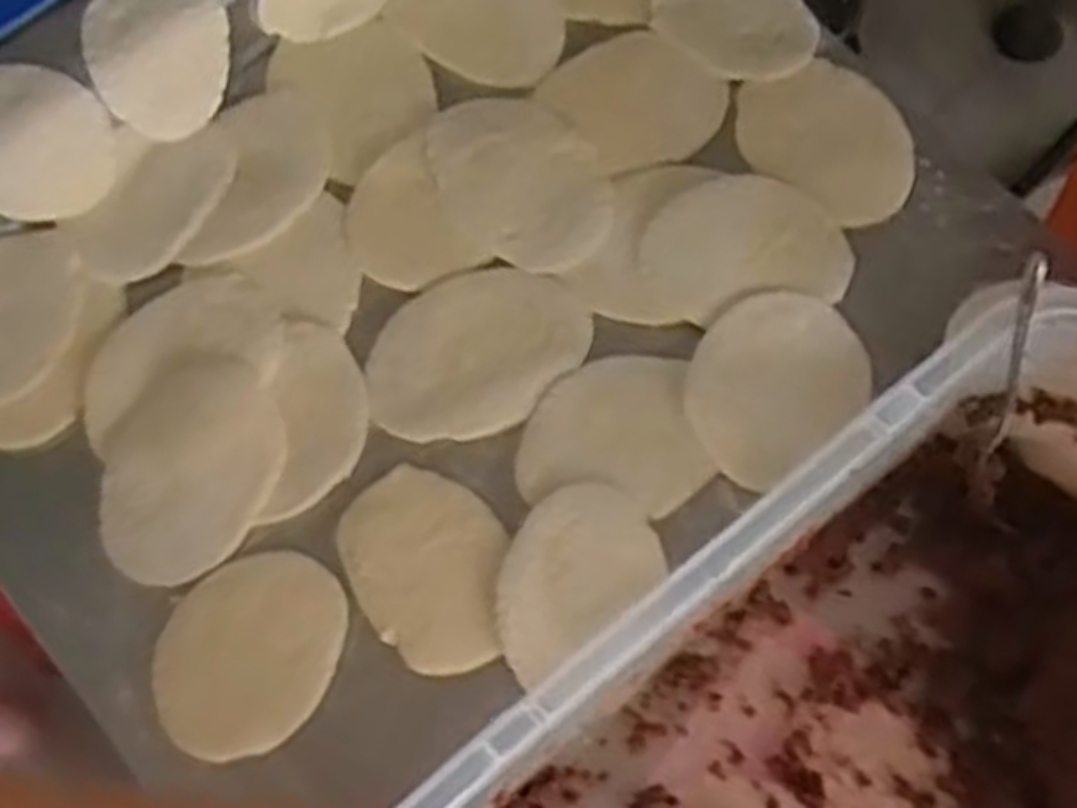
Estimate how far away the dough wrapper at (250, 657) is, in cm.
56.4
